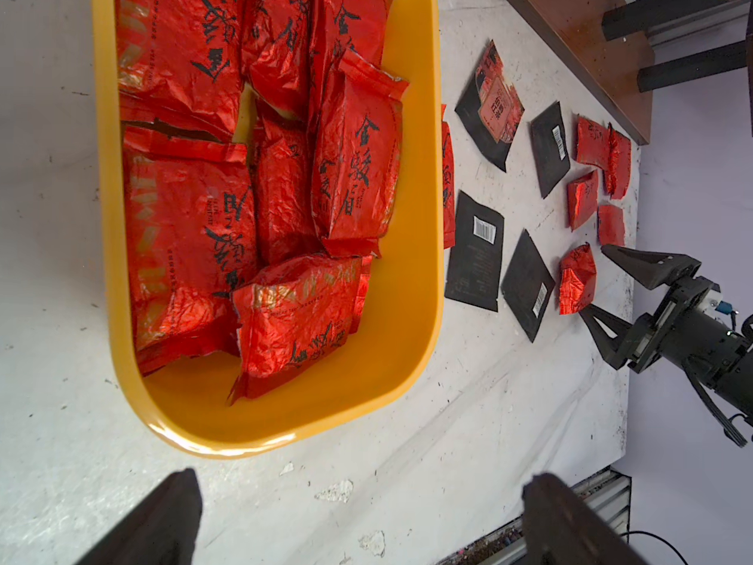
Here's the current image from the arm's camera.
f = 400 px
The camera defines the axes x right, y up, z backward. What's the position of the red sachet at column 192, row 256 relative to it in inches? (-3.0, 0.2, -7.0)
